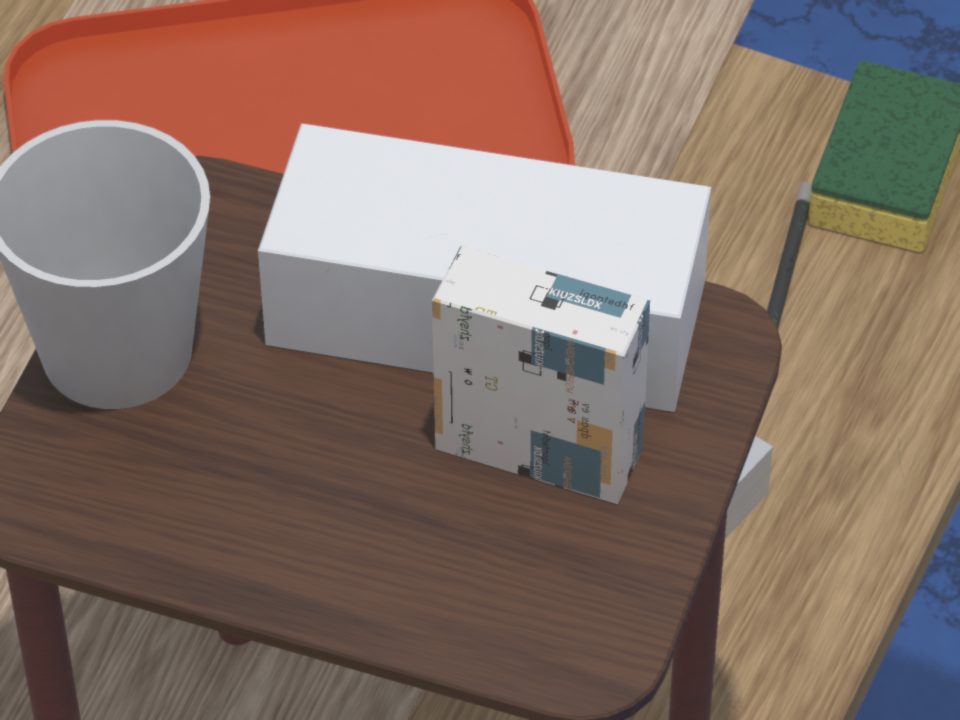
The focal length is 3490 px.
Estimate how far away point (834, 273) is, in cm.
169.1
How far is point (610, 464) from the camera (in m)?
1.220
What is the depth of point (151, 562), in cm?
122.2
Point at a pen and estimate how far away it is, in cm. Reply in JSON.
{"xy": [790, 253], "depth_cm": 168.9}
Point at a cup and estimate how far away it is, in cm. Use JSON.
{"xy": [101, 231], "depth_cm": 127.5}
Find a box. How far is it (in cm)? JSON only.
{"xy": [539, 373], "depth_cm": 119.7}
